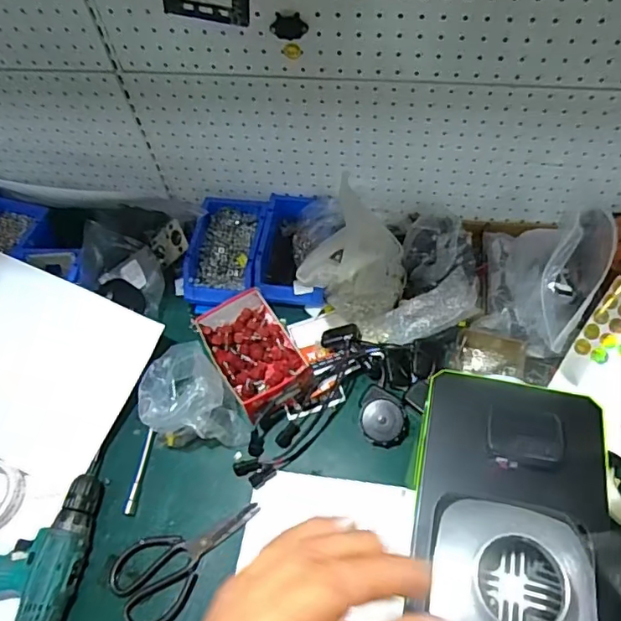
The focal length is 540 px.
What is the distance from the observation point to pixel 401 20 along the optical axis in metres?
0.631

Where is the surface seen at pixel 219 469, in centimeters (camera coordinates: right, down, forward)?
(-12.5, 22.0, 75.8)

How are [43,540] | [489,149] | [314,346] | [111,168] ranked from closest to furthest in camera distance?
1. [43,540]
2. [489,149]
3. [314,346]
4. [111,168]

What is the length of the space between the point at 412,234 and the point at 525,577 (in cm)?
55.7

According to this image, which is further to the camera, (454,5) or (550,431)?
(454,5)

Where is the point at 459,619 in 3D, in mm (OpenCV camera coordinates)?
(102, 211, 376)

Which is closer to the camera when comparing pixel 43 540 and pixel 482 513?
pixel 482 513

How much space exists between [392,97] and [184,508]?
2.033 ft

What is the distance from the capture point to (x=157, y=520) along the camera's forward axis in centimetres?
73.1

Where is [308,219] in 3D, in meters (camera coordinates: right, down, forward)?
(-0.003, -0.154, 0.907)

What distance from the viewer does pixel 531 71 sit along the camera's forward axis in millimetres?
653

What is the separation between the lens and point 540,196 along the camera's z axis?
83.7 centimetres

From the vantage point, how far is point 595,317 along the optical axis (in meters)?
0.752

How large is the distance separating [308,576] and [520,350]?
1.937 feet

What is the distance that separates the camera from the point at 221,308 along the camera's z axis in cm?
85.8

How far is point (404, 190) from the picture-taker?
2.887 ft

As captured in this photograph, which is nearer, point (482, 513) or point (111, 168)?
point (482, 513)

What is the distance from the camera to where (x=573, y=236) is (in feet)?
2.088

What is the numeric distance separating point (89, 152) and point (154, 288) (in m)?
0.267

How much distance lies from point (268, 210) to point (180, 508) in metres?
0.477

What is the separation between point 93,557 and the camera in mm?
716

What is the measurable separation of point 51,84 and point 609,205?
0.870 m

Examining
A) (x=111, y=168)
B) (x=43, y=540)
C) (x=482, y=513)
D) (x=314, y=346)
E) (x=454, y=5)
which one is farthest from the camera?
(x=111, y=168)
